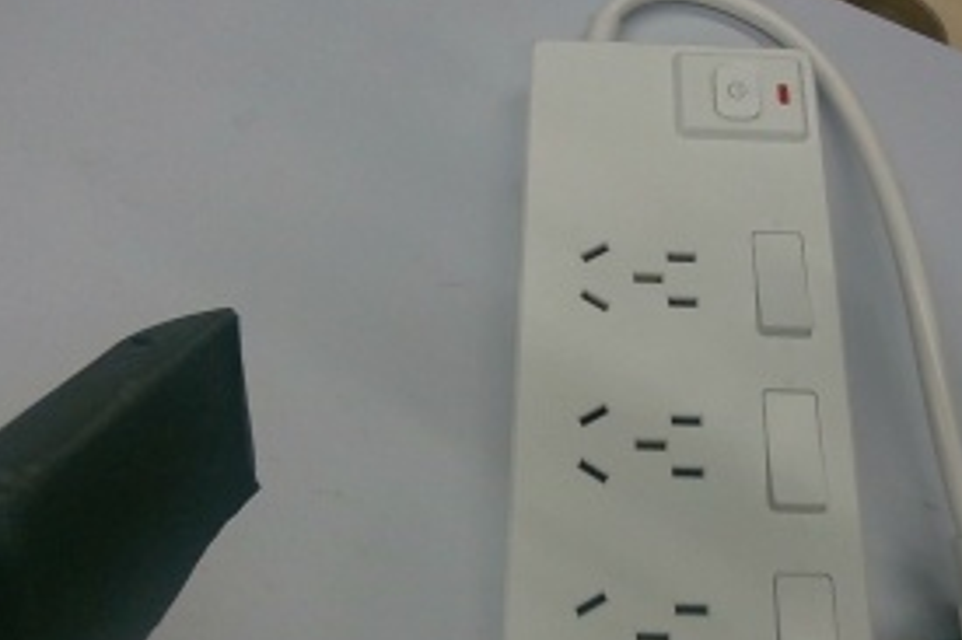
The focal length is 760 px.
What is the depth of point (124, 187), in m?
0.236
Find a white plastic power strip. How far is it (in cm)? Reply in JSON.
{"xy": [687, 561], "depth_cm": 17.7}
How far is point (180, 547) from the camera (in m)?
0.077
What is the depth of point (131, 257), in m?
0.228
